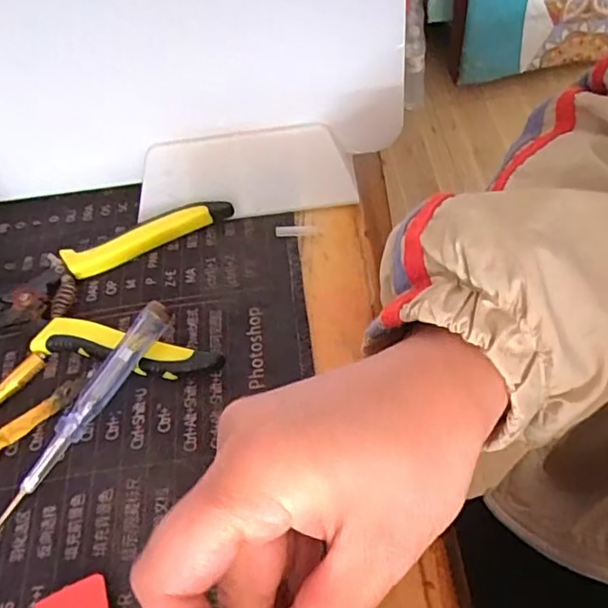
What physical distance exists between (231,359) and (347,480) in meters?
0.142

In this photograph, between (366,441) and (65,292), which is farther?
(65,292)

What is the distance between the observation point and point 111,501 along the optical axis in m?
0.253

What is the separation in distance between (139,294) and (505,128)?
1.438m

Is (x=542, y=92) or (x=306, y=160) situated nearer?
(x=306, y=160)

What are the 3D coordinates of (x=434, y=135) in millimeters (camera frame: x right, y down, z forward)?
(342, -442, 1493)

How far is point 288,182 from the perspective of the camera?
1.134ft

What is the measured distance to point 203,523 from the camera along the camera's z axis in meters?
0.154

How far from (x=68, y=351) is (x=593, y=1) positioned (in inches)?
61.63

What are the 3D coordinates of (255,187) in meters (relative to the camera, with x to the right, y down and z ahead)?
(-0.030, -0.071, 0.346)

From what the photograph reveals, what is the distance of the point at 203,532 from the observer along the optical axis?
15.4cm

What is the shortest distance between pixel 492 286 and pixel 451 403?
0.046 meters

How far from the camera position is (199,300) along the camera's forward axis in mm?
318

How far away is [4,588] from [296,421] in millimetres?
166

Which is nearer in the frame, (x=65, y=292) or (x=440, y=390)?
(x=440, y=390)

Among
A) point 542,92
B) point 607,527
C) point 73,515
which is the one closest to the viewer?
point 73,515

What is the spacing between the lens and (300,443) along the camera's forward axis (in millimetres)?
160

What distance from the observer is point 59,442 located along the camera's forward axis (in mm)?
262

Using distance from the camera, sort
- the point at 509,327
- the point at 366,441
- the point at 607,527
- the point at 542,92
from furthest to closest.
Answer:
the point at 542,92, the point at 607,527, the point at 509,327, the point at 366,441

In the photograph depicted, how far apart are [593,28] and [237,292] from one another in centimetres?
152.7

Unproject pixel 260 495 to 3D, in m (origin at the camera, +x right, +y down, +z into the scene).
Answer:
(-0.012, 0.052, 0.154)

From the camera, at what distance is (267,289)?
1.045 ft

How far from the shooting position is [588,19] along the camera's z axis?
1.422 m
